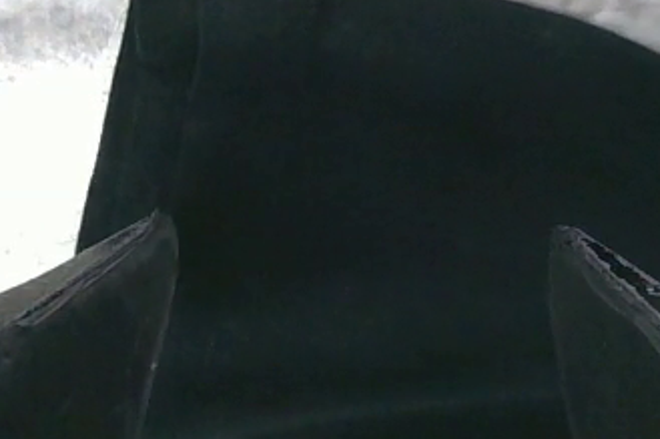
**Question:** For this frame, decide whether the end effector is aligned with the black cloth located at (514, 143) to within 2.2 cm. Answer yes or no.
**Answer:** No.

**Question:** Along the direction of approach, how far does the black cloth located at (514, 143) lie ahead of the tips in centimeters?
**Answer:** 2.6

